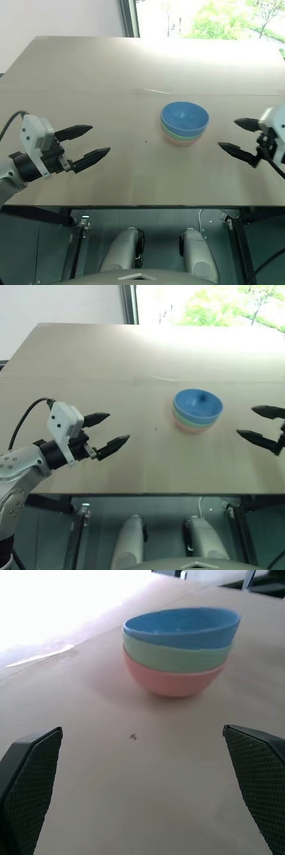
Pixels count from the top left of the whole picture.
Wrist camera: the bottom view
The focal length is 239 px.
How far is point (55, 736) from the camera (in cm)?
9.1
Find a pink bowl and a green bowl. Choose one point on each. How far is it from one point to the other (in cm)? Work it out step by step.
Pink bowl: at (173, 681), depth: about 26.2 cm
Green bowl: at (176, 657), depth: about 24.3 cm
Difference in the image plane: about 2.2 cm
Depth difference = 26.2 - 24.3 = 1.9 cm
Distance = sqrt(difference in the image plane^2 + depth difference^2) = sqrt(2.2^2 + 1.9^2) = 2.9 cm
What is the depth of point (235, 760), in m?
0.095
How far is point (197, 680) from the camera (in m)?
0.261
